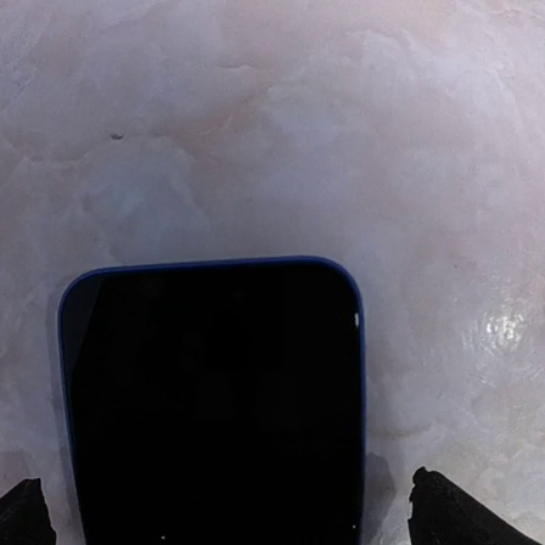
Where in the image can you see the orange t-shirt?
I don't see any orange t-shirt in this image.
What is the lateral distance, with direction, from the gripper tips to the blue-edged black phone at (x=214, y=426)?
Left by 4 millimetres
